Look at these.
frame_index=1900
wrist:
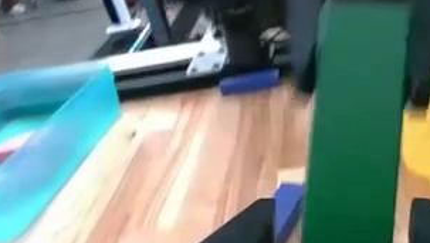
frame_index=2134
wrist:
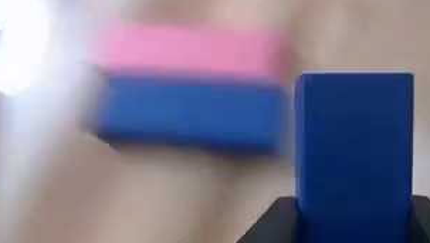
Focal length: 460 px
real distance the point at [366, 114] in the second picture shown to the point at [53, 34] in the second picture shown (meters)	0.177
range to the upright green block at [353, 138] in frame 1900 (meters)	0.109
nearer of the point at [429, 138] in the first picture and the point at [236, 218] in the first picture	point at [236, 218] in the first picture
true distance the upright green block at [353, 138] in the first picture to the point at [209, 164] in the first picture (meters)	0.364
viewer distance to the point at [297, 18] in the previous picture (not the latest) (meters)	0.130
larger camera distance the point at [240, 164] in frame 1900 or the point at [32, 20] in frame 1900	point at [32, 20] in frame 1900
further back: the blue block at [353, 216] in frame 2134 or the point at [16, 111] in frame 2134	point at [16, 111] in frame 2134
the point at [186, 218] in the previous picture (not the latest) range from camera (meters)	0.405
